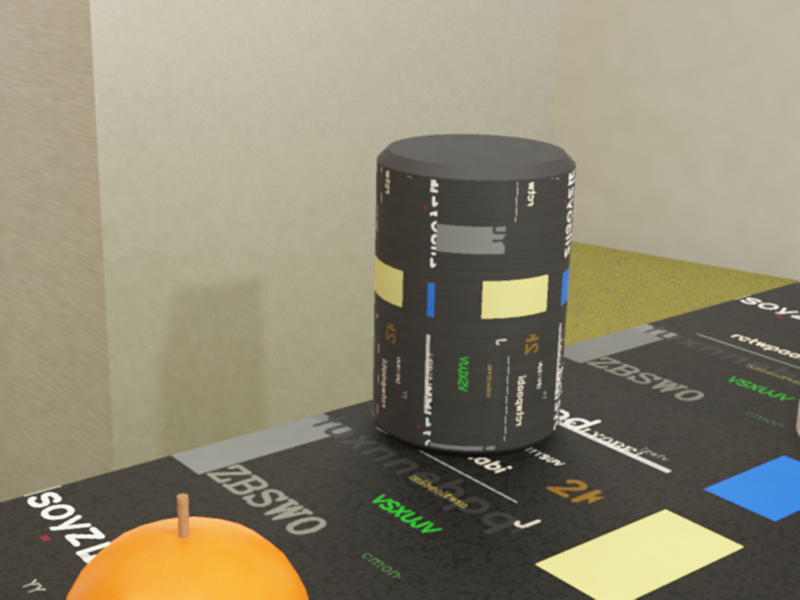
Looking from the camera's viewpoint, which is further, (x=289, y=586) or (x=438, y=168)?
(x=438, y=168)

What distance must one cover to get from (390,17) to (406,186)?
77.6cm

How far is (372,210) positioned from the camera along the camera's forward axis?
1220 millimetres

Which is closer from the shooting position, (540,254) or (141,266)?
(540,254)

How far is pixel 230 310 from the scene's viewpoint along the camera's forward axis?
1143 millimetres

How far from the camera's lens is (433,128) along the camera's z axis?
4.077ft

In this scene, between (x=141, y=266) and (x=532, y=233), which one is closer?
(x=532, y=233)

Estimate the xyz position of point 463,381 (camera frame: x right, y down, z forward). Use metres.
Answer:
(0.023, 0.029, 0.445)

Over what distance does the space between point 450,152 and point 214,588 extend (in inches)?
8.74

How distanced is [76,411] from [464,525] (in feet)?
2.674

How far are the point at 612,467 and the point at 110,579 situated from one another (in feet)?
0.751

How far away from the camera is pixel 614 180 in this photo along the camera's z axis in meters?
3.093

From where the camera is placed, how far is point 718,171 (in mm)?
2938

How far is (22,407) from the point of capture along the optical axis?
4.158 ft

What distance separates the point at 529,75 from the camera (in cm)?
130.8

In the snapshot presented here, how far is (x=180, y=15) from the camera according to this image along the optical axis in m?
1.037

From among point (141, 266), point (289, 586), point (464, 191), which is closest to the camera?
point (289, 586)

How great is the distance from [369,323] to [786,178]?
1873 mm

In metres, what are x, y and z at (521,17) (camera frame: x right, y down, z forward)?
(0.126, -0.294, 1.280)

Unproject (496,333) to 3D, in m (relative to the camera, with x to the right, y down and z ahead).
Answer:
(0.034, 0.012, 0.440)

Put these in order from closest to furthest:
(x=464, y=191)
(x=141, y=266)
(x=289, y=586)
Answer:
(x=289, y=586)
(x=464, y=191)
(x=141, y=266)

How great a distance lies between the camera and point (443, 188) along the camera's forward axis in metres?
0.426

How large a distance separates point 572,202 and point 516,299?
4.4 centimetres
